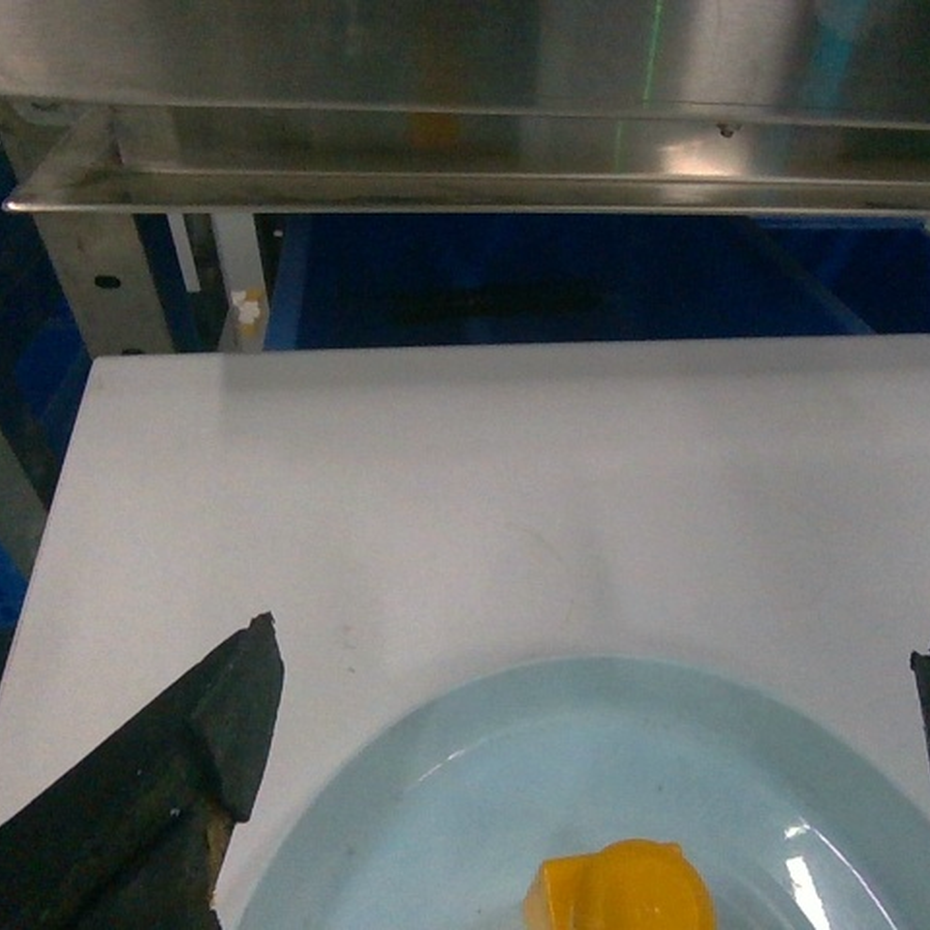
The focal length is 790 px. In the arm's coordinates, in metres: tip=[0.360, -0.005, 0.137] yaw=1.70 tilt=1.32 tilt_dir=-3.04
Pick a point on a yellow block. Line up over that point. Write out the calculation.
Yellow block: pixel (624, 888)
Going straight down, the gripper lands at: (536, 872)
Error right in the image ≈ 0.014 m
Error up in the image ≈ -0.007 m
Image right, in the arm's axes = (cos(yaw), sin(yaw)) = (cos(1.70), sin(1.70)) = (-0.129, 0.992)
Image up, in the arm's axes = (-sin(yaw), cos(yaw)) = (-0.992, -0.129)
Move = error right × image right + error up × image up = 0.014 × (-0.129, 0.992) + (-0.007) × (-0.992, -0.129) = (0.005, 0.015) m
Target = tip + move = (0.360, -0.005) + (0.005, 0.015) = (0.365, 0.010) m
Length of the move = √(0.005² + 0.015²) = 0.016 m
Lined up before moving (within 0.02 m)? 0.016 < 0.02, so yes
